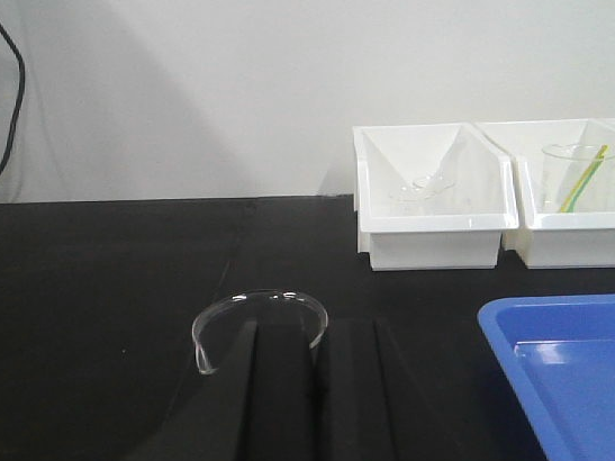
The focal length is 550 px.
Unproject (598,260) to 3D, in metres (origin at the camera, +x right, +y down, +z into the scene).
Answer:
(0.292, 0.030, 0.559)

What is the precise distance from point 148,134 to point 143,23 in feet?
0.504

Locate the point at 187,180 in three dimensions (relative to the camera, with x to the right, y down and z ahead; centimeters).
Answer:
(-18.3, -7.5, 83.6)

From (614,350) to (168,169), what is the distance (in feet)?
2.063

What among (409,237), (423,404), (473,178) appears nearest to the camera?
(423,404)

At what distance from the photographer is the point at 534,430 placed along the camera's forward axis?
0.317 meters

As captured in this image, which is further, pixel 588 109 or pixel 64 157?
pixel 64 157

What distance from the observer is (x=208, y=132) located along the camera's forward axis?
0.807 metres

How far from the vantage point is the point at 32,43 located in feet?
2.538

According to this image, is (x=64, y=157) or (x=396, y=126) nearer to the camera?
(x=396, y=126)

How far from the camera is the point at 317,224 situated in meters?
0.718

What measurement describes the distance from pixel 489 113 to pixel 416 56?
5.15 inches

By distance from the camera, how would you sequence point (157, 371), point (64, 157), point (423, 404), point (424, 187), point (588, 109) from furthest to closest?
point (64, 157), point (588, 109), point (424, 187), point (157, 371), point (423, 404)

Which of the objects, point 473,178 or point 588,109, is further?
point 588,109

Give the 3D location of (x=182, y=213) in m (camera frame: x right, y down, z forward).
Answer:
(-0.177, -0.024, 0.781)

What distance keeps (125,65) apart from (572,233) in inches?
24.15

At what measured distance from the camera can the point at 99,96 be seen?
2.611 feet

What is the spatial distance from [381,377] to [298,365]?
1.5 centimetres

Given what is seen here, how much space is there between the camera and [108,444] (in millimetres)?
369

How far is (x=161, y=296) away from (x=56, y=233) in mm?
263

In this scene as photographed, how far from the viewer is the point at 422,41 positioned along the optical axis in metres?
0.743

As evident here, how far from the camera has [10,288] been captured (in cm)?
59.0

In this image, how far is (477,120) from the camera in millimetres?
778
